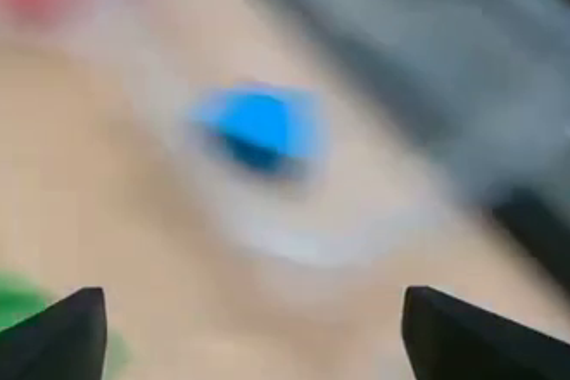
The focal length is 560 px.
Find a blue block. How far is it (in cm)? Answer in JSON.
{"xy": [258, 116], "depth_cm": 38.7}
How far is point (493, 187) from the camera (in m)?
0.381
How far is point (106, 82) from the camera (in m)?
0.463
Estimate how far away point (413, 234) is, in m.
0.372
